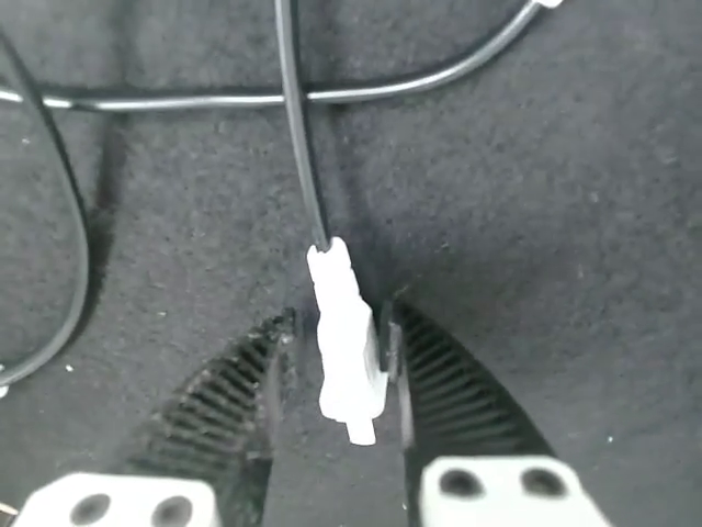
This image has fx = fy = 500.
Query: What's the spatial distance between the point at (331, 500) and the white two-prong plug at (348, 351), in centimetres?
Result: 7.8
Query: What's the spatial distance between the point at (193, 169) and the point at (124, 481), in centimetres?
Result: 6.1
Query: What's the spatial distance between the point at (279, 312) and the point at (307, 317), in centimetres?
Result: 0.7
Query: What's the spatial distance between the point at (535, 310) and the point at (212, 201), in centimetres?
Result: 8.0
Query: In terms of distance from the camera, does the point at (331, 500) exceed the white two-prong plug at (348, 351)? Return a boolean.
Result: true
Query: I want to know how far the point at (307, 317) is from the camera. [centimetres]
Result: 12.6
